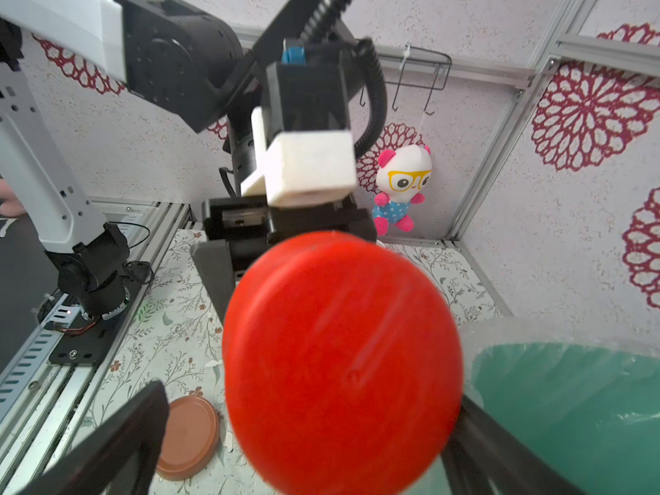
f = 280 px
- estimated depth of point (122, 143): 0.584 meters
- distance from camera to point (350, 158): 0.108 meters
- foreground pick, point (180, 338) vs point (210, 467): point (210, 467)
